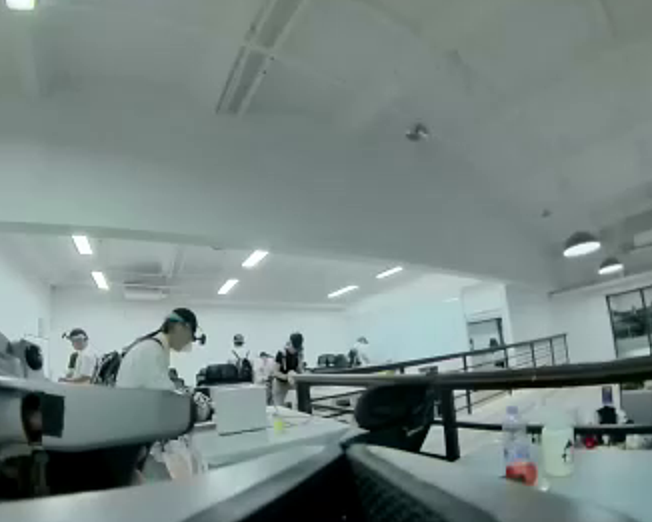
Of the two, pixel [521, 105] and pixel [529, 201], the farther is pixel [529, 201].
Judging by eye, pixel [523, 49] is 233 cm from the camera.
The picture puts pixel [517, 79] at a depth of 267 cm.
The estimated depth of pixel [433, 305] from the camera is 574 cm.
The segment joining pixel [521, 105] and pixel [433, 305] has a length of 392 cm.
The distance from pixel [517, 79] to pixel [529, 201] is 253 cm.
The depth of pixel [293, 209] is 299 cm.
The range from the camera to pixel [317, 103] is 307 cm.
